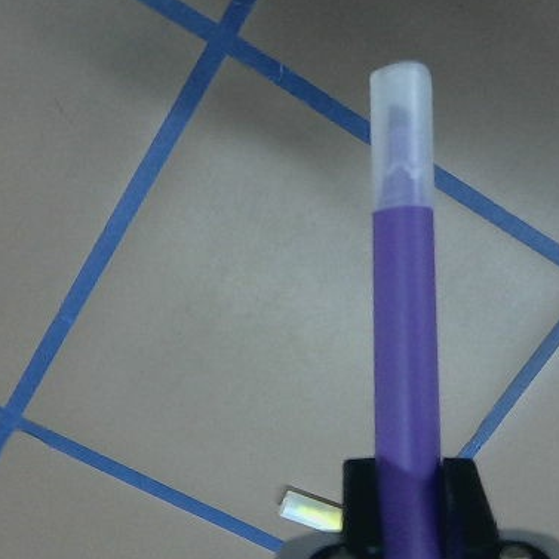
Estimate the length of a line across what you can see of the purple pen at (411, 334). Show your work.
True size ≈ 1.4 cm
Edge pixels: (374, 336), (435, 334)
Apparent size = √((435 - 374)² + (336 - 334)²) = 61 px
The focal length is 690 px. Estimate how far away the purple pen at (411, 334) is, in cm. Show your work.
Depth = focal length · true size / apparent size = 690 · 1.4 / 61 = 15.8 cm
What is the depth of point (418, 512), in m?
0.131
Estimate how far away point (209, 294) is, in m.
0.368
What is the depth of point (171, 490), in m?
0.402
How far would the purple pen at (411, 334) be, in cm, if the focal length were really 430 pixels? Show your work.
Depth = focal length · true size / apparent size = 430 · 1.4 / 61 = 9.9 cm
